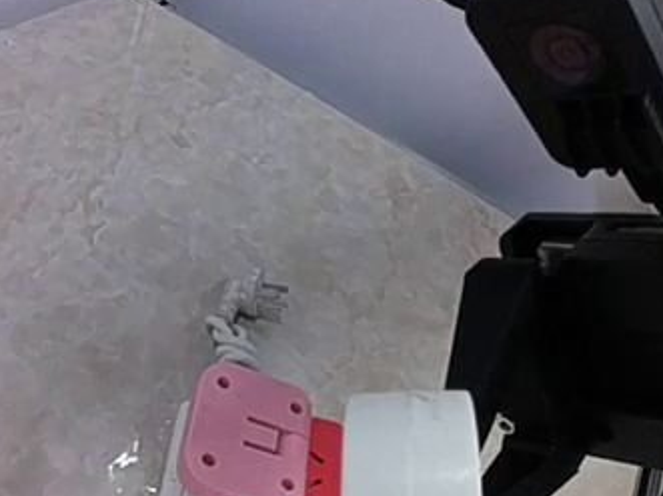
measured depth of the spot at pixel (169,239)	20.4 inches
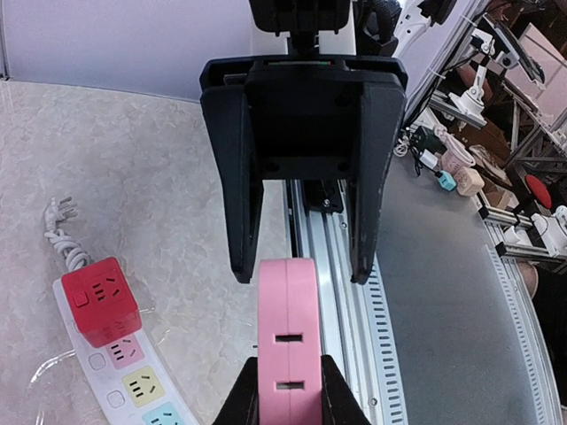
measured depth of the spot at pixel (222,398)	11.5 inches
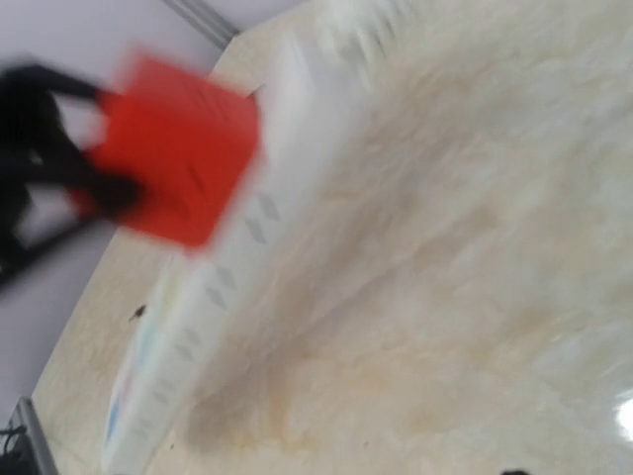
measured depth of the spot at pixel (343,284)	13.3 inches
